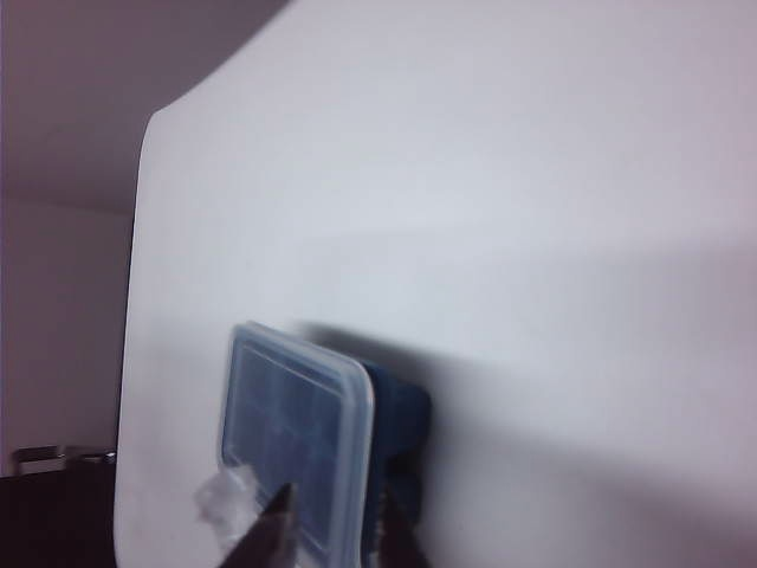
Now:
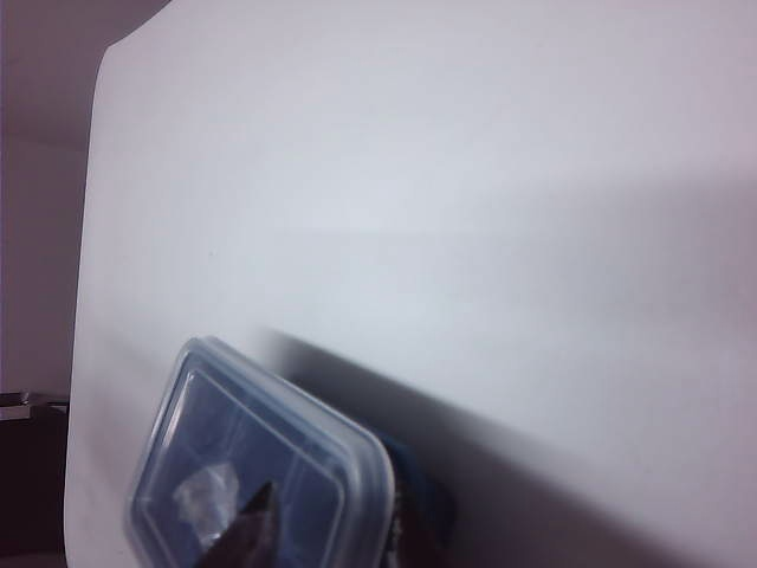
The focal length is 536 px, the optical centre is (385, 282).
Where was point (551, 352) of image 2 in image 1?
[484, 298]
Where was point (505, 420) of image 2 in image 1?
[458, 348]
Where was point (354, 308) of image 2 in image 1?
[361, 292]
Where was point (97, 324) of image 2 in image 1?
[145, 341]
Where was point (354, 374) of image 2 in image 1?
[361, 339]
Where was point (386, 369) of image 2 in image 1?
[383, 331]
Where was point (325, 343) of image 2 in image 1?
[341, 321]
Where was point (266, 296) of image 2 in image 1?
[296, 295]
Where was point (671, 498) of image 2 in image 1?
[546, 372]
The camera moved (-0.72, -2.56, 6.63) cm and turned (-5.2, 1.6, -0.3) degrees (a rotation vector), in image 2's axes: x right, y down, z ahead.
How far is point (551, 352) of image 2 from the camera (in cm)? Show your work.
Same point in image 1: (484, 298)
Lens distortion: small
Without the rotation = (484, 298) rotated by (5.2, -1.6, 0.3) degrees = (469, 250)
Disparity in y = 250 − 352 = -102 px
Pixels from centre = 250 − 282 = -32 px
Depth = (focal length × move down − pixels from centre × move ahead) ÷ disparity = (536 × (-2.56) − (-32) × 6.63) ÷ (-102) = (-1372.16 − (-212.16)) ÷ (-102) = -1160 ÷ (-102) = 11.4 cm
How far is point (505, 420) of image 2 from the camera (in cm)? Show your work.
Same point in image 1: (458, 348)
Lens distortion: small
Without the rotation = (458, 348) rotated by (5.2, -1.6, 0.3) degrees = (442, 299)
Disparity in y = 299 − 420 = -121 px
Pixels from centre = 299 − 282 = 17 px
Depth = (focal length × move down − pixels from centre × move ahead) ÷ disparity = (536 × (-2.56) − 17 × 6.63) ÷ (-121) = (-1372.16 − 112.71) ÷ (-121) = -1484.87 ÷ (-121) = 12.3 cm
